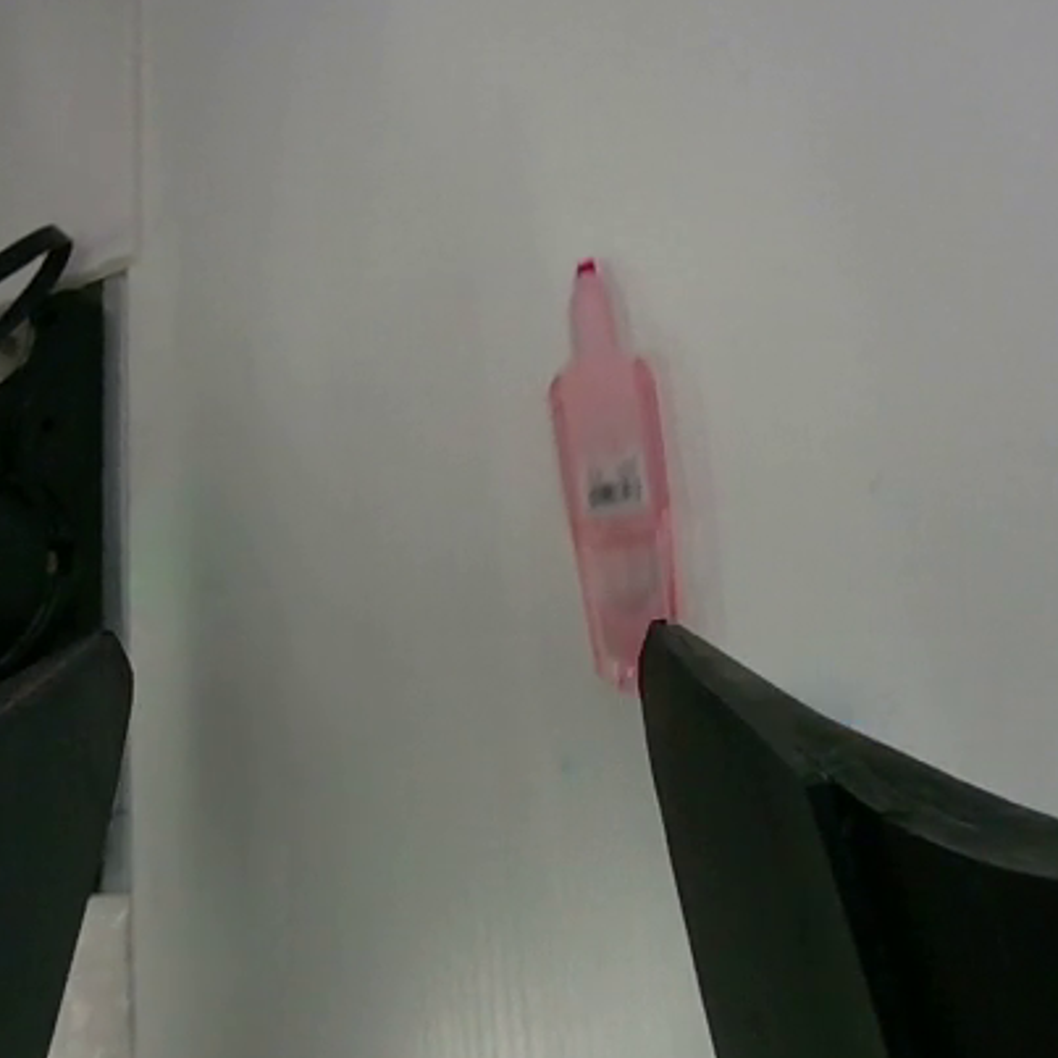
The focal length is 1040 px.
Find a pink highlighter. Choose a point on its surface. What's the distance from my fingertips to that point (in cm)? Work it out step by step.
Where the fingertips would meet: at (383, 651), depth ≈ 14.9 cm
Pink highlighter: at (605, 402), depth ≈ 26.8 cm
Ahead = object depth - fingertip depth = 26.8 - 14.9 = 11.9 cm
Right of the fingertips ≈ 5.3 cm
Down from the fingertips ≈ -4.9 cm
Straight-line distance = √(ahead² + right² + down²) = √(11.9² + 5.3² + (-4.9)²) = 13.9 cm
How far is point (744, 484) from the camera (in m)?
0.255
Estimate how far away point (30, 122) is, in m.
0.406
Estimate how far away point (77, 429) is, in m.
0.344
